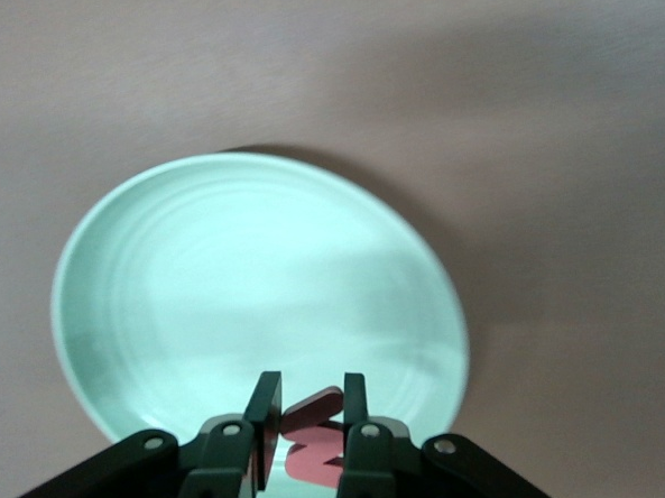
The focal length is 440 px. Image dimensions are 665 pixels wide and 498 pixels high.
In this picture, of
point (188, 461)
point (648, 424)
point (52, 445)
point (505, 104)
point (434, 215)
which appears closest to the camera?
point (188, 461)

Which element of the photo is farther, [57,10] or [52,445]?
[52,445]

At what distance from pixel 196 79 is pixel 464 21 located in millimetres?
115

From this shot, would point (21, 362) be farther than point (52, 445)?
No

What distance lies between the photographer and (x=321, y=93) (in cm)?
18.6

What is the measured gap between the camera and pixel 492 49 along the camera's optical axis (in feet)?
0.57

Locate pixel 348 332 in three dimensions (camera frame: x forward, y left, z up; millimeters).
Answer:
(219, -8, -42)

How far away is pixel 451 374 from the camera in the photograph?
202 mm

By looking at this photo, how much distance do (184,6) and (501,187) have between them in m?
0.16

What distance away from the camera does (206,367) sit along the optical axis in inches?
9.45

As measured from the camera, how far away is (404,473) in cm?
10.7

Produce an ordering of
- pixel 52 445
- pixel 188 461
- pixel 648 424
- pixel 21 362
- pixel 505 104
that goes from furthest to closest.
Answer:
pixel 52 445 > pixel 21 362 > pixel 648 424 > pixel 505 104 > pixel 188 461

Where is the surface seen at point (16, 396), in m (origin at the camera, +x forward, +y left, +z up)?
(0.271, 0.196, -0.092)

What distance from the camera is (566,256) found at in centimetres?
19.9

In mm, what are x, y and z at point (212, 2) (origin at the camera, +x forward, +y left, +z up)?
(179, 50, 102)

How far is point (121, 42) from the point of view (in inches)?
7.43

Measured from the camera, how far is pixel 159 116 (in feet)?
0.65

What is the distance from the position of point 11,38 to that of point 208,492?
21.3 centimetres

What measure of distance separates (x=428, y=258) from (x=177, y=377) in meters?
0.16

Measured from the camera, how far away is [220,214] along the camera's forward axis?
0.20 m

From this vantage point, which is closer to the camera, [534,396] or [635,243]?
[635,243]

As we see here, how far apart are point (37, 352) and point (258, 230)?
0.16m

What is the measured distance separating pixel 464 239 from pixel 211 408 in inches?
6.65
